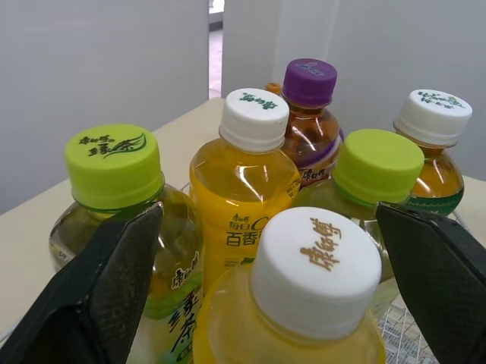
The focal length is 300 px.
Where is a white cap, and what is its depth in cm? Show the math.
Pixel: (255, 114)
Opposite edges: (223, 114), (285, 126)
Apparent size = √((285 − 223)² + (126 − 114)²) = 63 px
Real size ≈ 2.9 cm
Distance from the camera = focal length × real size ÷ apparent size = 300 × 2.9 ÷ 63 = 13.8 cm
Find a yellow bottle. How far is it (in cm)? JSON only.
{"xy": [245, 181], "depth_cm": 14.5}
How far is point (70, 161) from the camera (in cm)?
9.3
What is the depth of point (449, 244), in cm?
6.8
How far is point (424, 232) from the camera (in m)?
0.075
